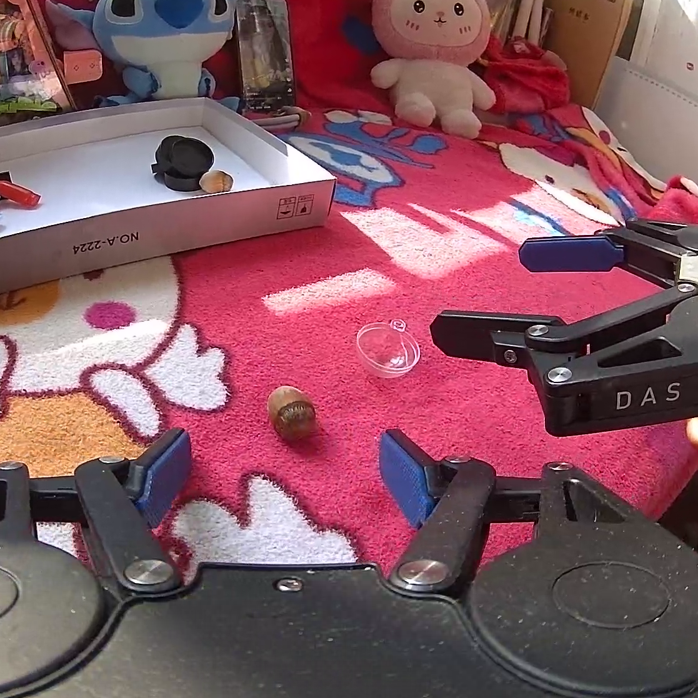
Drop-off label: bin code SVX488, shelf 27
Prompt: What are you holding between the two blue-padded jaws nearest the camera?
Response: Nothing

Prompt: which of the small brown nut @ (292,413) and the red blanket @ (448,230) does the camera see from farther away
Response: The red blanket.

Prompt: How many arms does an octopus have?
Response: Eight

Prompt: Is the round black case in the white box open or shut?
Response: Open

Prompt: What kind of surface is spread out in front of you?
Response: It is a fuzzy pinkish-red blanket with cartoon patterns.

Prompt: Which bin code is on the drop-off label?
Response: The bin code is SVX488.

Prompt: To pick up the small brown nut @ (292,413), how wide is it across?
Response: 1.8 centimeters.

